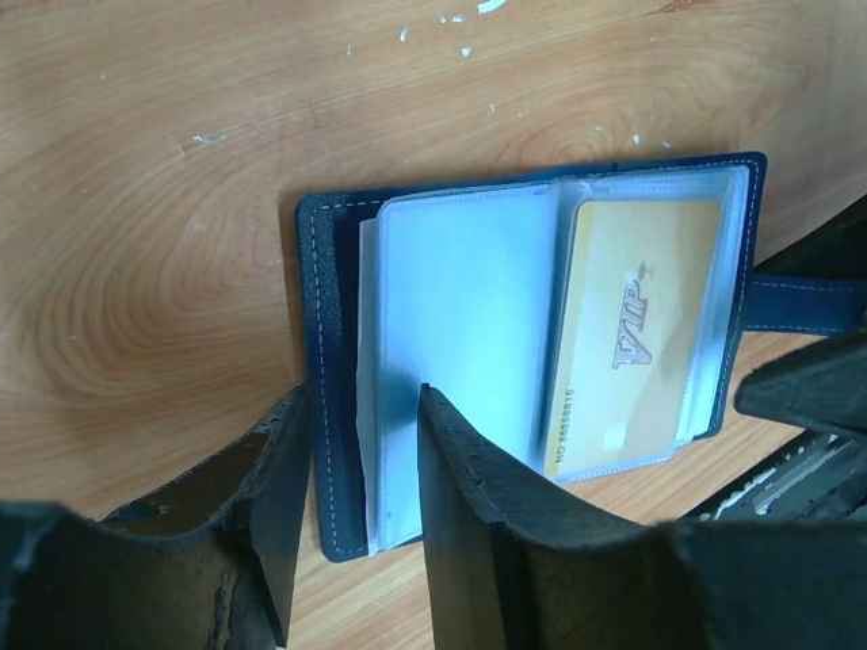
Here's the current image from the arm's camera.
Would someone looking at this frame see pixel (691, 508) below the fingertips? Yes.
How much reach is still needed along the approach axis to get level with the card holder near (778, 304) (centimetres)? 5.5 cm from the fingertips.
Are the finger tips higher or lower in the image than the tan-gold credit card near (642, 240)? The finger tips are lower in the image.
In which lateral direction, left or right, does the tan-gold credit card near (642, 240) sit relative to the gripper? Right, that's it.
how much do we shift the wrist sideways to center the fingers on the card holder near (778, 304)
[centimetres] For the card holder near (778, 304): 14.4 cm to the right.
